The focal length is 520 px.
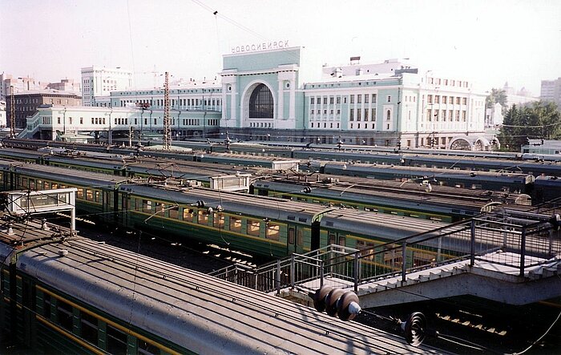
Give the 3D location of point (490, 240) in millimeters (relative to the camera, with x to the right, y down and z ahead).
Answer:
(5921, 1789, 14758)

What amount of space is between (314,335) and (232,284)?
11.0 feet

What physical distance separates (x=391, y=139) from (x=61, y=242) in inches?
2570

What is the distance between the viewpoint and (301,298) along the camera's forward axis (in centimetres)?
1370

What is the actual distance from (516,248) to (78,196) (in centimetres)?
2528

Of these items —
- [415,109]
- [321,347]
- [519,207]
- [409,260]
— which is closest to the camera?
[321,347]

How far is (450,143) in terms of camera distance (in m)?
79.7

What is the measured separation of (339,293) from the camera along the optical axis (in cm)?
905

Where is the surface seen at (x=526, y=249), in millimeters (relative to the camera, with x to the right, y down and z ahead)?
(6502, 1903, 13781)

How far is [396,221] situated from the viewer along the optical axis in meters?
18.0

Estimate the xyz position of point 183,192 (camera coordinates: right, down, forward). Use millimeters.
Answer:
(-4570, 721, 24719)

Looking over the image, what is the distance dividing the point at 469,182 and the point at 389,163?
12984 mm

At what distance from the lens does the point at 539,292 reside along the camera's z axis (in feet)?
37.7

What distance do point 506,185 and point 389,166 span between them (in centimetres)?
905

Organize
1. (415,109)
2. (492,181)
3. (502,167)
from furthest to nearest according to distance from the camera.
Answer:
(415,109)
(502,167)
(492,181)

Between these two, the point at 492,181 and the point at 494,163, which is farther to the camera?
the point at 494,163

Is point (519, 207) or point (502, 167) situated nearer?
point (519, 207)

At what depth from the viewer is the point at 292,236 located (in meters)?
20.3

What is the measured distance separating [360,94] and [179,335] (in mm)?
73150

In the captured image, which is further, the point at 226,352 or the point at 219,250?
the point at 219,250

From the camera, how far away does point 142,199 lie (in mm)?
26703

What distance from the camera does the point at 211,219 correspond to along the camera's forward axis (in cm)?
2328

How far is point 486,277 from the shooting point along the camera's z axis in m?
12.0
